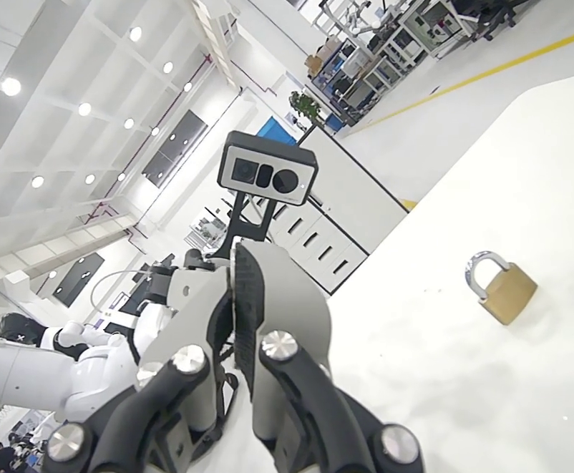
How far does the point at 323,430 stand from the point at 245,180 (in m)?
0.196

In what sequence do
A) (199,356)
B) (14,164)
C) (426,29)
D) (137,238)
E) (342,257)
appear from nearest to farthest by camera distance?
(199,356) < (342,257) < (14,164) < (426,29) < (137,238)

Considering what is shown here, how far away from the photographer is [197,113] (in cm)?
559.2

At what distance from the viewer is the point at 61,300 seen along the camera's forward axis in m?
4.790

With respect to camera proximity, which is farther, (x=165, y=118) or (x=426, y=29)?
(x=165, y=118)

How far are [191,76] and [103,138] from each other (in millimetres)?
1767

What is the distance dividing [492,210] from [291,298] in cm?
43.0

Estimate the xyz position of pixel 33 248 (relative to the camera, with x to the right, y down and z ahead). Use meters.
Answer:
(-3.735, 0.135, 4.508)

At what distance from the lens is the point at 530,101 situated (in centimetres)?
56.2

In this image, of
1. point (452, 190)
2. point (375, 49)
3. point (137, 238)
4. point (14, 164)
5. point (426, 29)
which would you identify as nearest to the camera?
point (452, 190)

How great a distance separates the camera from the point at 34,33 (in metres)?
2.774

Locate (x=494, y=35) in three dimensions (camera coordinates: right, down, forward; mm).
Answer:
(2000, -1941, 3726)

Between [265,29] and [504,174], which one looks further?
[265,29]

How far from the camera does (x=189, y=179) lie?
5.597 meters

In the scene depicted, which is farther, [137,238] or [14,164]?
[137,238]

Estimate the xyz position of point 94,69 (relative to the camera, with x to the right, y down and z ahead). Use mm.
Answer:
(-2198, -1979, 3754)

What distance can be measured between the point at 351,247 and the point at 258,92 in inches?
171.66

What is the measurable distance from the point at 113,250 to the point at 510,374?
5.809 m

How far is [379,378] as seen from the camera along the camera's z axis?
0.391m

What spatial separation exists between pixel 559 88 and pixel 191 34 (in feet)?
18.658

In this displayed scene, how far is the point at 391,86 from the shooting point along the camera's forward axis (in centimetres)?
541.6

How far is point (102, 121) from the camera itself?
4.557 meters

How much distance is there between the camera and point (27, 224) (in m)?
4.214
